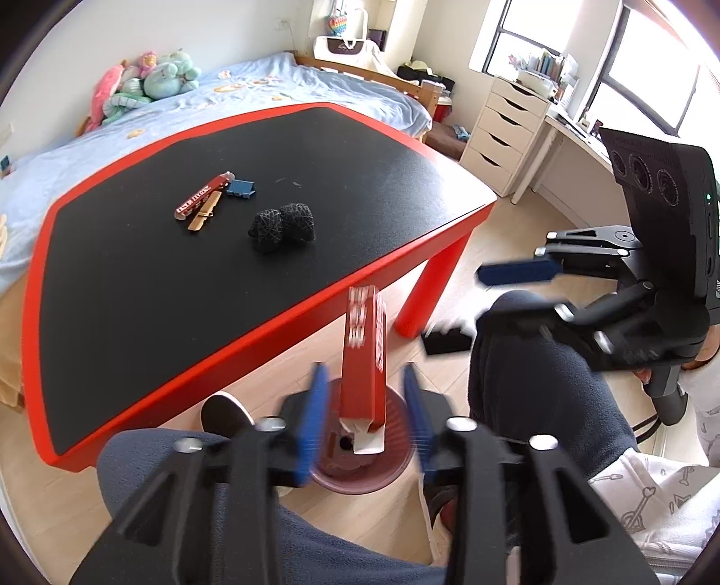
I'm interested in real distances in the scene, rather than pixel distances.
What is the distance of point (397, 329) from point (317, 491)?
18.67 inches

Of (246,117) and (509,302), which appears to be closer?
(509,302)

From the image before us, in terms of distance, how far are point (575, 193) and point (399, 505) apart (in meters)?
2.034

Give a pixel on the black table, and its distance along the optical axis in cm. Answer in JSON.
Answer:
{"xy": [135, 279], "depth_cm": 20.6}

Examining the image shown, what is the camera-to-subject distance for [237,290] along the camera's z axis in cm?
22.3

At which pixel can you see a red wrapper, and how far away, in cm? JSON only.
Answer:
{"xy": [203, 196], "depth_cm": 26.5}

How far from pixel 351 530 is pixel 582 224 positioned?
7.036 feet

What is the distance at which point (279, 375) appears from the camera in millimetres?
651

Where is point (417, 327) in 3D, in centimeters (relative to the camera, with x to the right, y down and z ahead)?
(14.6, 6.0, 73.2)

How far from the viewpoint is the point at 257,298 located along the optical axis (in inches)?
8.74

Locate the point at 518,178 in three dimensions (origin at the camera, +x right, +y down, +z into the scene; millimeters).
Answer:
(896, -734, 1299)

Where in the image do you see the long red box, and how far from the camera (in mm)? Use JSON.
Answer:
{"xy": [363, 356], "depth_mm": 128}

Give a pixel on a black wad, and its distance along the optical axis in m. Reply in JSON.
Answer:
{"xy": [281, 223], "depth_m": 0.238}

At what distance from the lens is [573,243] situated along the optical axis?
15.1cm

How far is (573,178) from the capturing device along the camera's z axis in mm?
1323

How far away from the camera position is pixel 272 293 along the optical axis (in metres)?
0.227

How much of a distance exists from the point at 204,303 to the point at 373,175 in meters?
0.283

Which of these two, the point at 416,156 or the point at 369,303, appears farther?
the point at 416,156

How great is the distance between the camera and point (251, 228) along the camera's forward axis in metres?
0.246

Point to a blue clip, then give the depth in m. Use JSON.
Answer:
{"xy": [241, 188], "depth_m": 0.290}

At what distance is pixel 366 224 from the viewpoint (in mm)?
297

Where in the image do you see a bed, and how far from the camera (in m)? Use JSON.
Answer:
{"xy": [225, 104], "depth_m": 0.672}

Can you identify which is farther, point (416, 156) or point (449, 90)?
point (449, 90)
